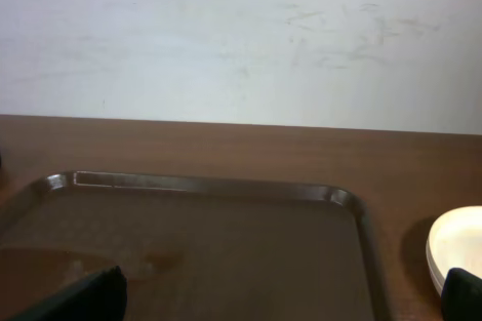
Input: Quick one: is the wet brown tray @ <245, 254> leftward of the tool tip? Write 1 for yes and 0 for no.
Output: 1
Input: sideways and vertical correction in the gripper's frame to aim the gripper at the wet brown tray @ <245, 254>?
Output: Aligning the claw with the wet brown tray @ <245, 254> in the gripper frame takes 3.8 cm left and 15.3 cm down.
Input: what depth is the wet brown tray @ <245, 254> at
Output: The depth of the wet brown tray @ <245, 254> is 33.4 cm.
